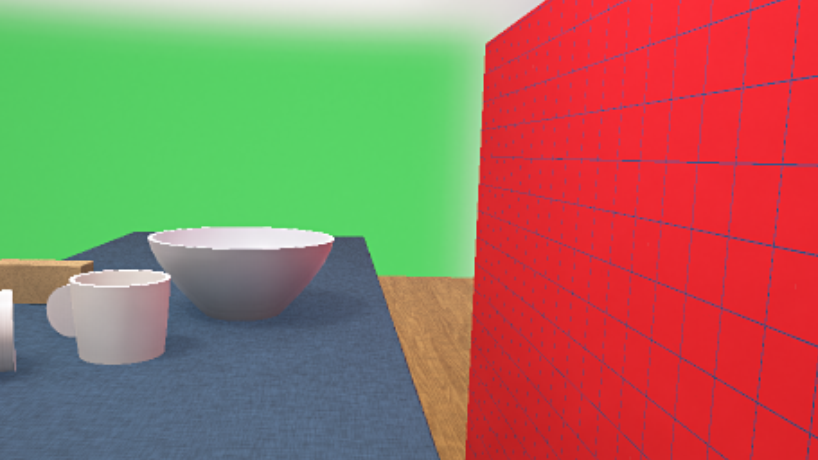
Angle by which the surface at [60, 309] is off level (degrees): 90 deg
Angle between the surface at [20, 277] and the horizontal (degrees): 90 deg
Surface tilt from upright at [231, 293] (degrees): 38 deg
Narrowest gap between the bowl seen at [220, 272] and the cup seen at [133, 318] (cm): 4.7 centimetres
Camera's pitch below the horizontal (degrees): 6 deg
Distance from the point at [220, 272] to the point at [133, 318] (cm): 12.5 centimetres
